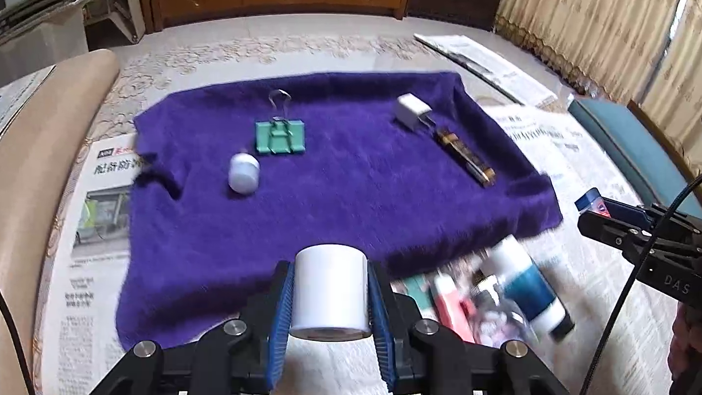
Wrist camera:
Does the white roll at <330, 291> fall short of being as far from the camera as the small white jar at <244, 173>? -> yes
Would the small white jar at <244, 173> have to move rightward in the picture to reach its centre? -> yes
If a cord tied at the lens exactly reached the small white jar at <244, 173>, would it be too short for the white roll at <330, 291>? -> no
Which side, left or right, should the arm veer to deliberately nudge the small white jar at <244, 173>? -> left
